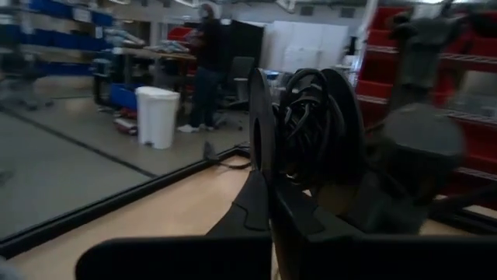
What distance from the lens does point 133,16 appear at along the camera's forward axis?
5.28m

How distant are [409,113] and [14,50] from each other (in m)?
4.97

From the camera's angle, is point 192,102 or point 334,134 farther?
point 192,102

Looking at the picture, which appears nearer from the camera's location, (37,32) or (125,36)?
(125,36)

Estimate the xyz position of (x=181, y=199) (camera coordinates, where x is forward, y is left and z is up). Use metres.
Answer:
(0.482, 0.132, -0.108)

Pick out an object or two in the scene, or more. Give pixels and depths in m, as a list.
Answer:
- wound black spool (310, 125): 0.117 m

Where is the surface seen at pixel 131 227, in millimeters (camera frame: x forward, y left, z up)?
(384, 182, -132)

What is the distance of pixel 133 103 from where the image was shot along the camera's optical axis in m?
3.06

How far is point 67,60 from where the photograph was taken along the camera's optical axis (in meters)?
4.59

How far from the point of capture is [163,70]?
11.903 ft

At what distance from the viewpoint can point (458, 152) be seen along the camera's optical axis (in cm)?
19.5

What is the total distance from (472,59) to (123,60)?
3765 mm

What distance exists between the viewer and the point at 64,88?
454.0 centimetres

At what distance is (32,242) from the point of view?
1.048ft

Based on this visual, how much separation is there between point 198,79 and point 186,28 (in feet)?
7.07

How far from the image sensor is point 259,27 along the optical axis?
4.56 meters

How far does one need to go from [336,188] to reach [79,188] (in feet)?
7.24

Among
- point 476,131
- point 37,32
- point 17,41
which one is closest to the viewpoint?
point 476,131
